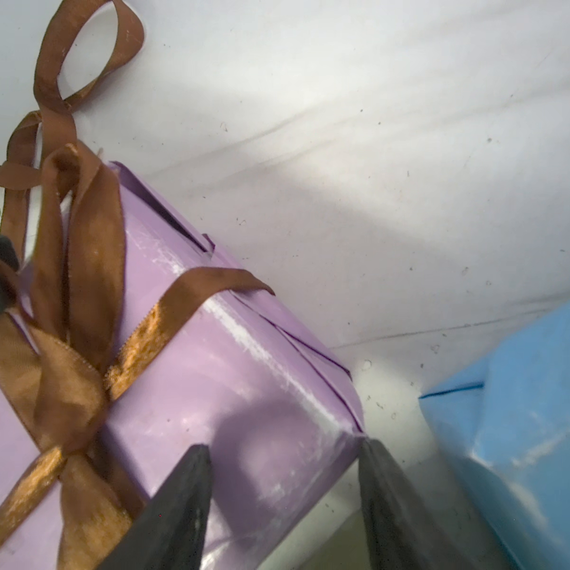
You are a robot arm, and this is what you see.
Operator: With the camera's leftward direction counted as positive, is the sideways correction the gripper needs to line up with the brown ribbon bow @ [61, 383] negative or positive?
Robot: Positive
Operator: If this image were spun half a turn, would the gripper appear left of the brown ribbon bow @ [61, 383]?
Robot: Yes
